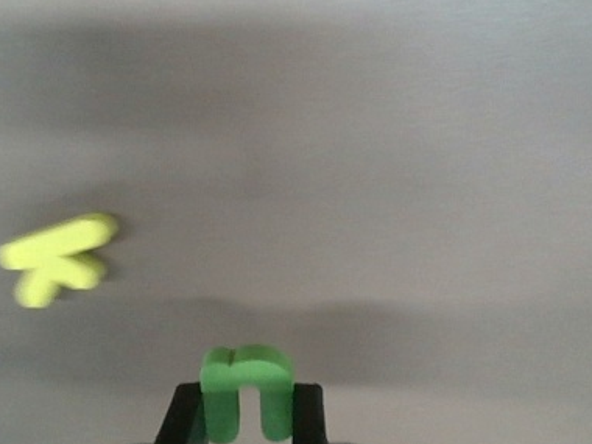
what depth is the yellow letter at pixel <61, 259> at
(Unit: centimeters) 18.0 centimeters
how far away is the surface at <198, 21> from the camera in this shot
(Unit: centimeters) 16.3 centimeters
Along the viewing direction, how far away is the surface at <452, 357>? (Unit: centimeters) 19.8 centimeters
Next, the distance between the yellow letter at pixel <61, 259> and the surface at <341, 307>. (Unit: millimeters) 87 millimeters
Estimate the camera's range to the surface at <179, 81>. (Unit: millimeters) 169 millimeters
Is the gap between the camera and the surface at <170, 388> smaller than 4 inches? No
